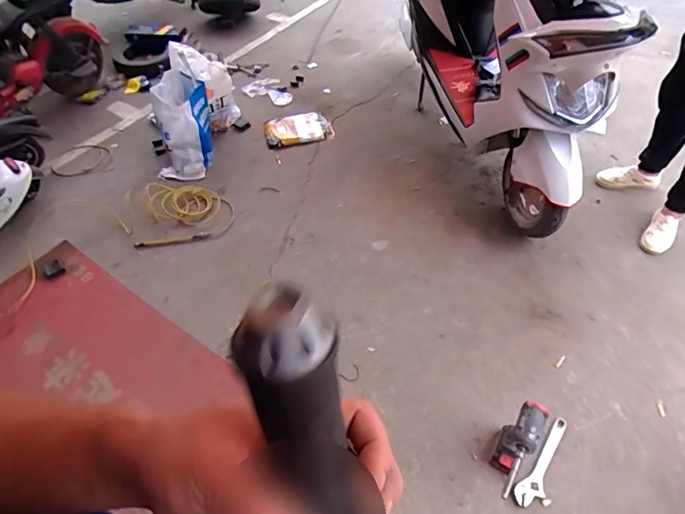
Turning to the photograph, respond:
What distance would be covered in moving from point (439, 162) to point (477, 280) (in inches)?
21.34

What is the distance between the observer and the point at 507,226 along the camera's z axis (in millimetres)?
1585

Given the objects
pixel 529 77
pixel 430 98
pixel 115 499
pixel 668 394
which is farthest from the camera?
pixel 430 98

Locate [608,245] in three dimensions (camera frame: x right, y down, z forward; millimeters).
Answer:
(908, -38, 1526)

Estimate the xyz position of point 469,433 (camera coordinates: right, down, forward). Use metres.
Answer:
(0.363, 0.504, 1.277)

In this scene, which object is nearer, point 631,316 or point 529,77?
point 529,77

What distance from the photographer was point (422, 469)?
1241 millimetres

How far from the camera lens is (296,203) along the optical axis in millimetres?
1760

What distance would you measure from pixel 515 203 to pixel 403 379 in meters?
0.701

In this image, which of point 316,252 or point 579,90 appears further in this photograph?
point 316,252

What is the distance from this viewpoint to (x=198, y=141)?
65.57 inches

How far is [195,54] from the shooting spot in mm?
1557

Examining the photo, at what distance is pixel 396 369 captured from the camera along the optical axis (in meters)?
1.404

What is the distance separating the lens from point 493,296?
1.480m

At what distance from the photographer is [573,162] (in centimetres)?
129.6

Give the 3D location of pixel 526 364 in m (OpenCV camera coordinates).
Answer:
(0.555, 0.324, 1.346)

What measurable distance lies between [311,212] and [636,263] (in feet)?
3.672

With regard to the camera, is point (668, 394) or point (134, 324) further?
point (134, 324)

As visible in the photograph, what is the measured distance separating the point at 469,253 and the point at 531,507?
0.786 meters

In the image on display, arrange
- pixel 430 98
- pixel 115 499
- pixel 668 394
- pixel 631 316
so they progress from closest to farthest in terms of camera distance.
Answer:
1. pixel 115 499
2. pixel 668 394
3. pixel 631 316
4. pixel 430 98

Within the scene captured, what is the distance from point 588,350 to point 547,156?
1.952 ft

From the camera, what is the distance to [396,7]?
6.100 ft

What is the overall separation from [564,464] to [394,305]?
659mm
